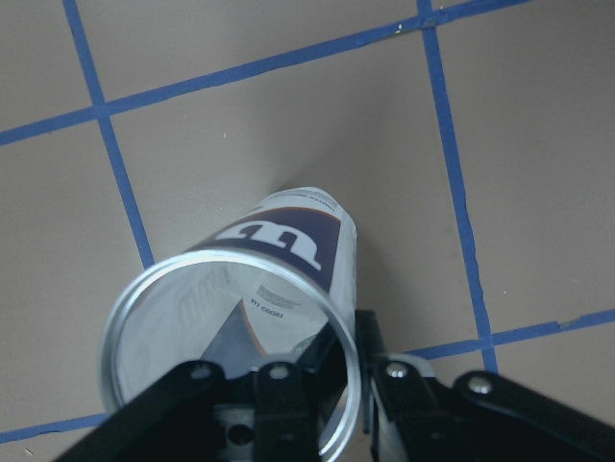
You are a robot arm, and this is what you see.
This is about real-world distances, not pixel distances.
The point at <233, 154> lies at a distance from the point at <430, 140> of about 14.3 cm.
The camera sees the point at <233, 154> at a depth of 33.0 cm.
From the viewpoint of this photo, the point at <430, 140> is 32.1 cm away.
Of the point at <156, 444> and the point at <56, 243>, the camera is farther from the point at <56, 243>.
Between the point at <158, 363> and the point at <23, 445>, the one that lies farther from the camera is the point at <23, 445>.
